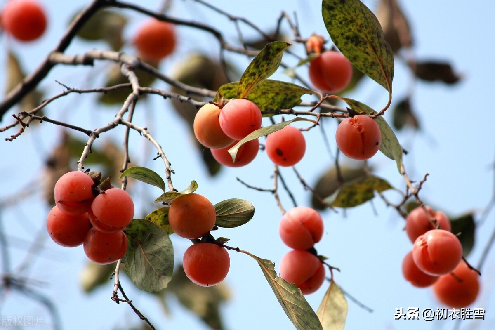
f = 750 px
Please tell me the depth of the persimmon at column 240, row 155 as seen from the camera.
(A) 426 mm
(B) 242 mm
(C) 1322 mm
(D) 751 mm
D
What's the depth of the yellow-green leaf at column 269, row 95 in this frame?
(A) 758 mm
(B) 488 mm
A
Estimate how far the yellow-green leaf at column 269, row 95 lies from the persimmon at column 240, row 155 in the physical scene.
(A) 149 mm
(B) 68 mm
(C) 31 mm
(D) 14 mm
B
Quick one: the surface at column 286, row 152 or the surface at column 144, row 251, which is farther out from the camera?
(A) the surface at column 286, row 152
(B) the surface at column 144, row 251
A
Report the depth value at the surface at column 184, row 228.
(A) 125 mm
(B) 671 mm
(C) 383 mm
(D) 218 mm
B
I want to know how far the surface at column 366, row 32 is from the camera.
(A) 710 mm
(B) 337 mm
A
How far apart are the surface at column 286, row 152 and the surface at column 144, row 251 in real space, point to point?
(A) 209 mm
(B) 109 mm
A
